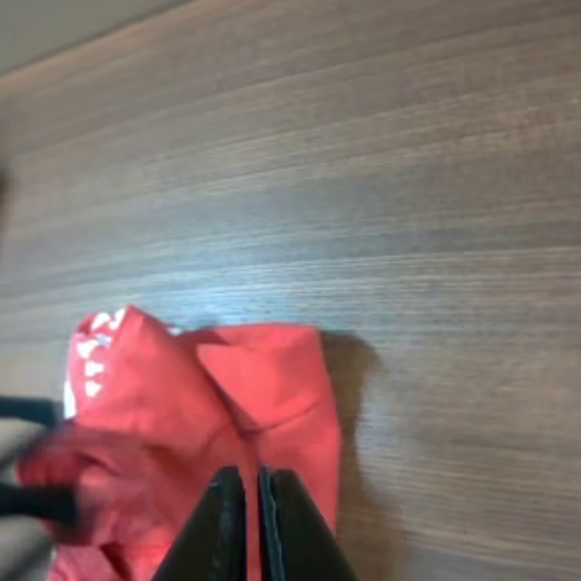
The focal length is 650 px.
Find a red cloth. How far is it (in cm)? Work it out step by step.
Location: (202, 401)
Edges: (19, 464), (338, 464)
Span in the image = 338 - 19 = 319 px
True span ≈ 16.1 cm
Distance = focal length * true span / span in the image = 650 * 16.1 / 319 = 32.8 cm
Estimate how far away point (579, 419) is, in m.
0.30
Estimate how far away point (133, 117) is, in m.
0.53
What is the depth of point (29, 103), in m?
0.63
